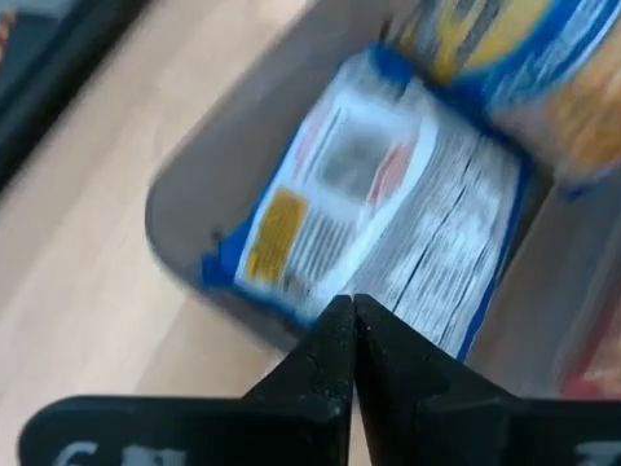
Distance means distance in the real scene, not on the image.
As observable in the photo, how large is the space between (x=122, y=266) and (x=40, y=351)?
48mm

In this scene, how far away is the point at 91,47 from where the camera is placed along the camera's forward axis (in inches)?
8.05

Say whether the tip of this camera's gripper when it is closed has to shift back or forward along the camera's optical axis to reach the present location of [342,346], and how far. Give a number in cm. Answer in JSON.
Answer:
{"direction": "back", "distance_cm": 3.4}

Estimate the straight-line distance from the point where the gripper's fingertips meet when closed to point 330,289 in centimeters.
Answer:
4.4

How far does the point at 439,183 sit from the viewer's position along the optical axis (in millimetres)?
169

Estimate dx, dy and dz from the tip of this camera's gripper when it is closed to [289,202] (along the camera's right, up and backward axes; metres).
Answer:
(-0.018, 0.032, -0.049)

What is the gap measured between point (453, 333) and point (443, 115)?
0.088 meters

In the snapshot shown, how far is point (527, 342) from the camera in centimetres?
19.7

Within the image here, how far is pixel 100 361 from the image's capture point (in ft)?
0.582

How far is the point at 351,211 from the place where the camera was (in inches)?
6.29

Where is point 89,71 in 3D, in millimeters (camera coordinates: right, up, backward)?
(-111, 81, -209)

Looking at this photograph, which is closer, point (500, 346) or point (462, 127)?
point (462, 127)

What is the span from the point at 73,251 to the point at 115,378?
0.197 ft

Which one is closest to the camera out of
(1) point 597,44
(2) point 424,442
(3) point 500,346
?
(2) point 424,442

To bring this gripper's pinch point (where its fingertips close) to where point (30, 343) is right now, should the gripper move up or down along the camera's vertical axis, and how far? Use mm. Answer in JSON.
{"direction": "down", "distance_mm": 27}

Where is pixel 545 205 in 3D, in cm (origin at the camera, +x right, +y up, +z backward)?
(12.5, 1.5, -22.1)

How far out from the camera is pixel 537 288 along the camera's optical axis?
207 mm

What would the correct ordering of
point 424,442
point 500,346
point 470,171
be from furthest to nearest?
point 500,346 → point 470,171 → point 424,442

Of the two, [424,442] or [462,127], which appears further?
[462,127]

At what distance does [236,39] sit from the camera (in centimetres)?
22.9

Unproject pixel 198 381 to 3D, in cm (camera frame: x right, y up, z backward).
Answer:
(-4.8, -6.4, -18.0)

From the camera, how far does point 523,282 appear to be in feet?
0.680

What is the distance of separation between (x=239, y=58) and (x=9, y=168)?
0.124 meters

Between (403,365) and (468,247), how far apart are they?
11.3 cm

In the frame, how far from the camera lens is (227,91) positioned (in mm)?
220

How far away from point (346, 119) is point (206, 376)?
12.4 centimetres

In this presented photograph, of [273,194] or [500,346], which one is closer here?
[273,194]
